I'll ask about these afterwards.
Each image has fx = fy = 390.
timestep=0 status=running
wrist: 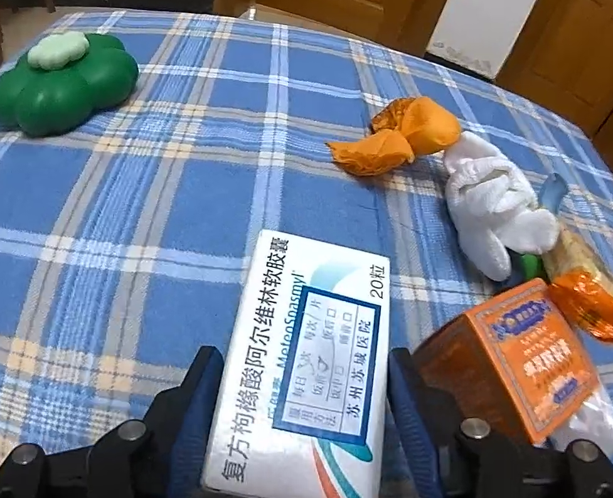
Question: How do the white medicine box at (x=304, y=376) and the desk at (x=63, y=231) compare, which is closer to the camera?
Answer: the white medicine box

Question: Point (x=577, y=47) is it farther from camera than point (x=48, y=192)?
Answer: yep

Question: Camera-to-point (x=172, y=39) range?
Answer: approx. 25.6 cm

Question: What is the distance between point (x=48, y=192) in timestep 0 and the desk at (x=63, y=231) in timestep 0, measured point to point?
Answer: approx. 2.7 cm

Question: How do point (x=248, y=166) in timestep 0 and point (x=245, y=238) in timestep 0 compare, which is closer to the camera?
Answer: point (x=245, y=238) in timestep 0

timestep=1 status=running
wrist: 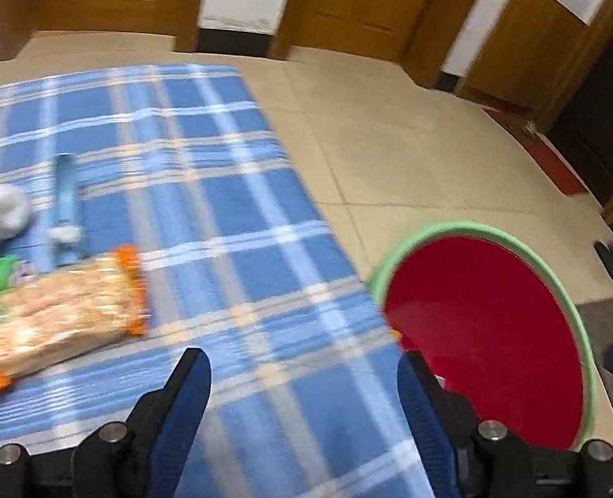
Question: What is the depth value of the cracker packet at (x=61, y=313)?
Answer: approx. 15.3 cm

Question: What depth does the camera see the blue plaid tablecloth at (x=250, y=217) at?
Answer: approx. 25.0 cm

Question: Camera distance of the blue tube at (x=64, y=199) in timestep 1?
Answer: approx. 20.7 cm

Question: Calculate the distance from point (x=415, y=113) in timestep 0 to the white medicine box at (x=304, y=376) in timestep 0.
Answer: approx. 14.9 cm

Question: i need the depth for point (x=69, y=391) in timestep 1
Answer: approx. 15.0 cm

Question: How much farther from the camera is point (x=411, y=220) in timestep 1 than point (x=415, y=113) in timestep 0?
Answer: 101.6 cm

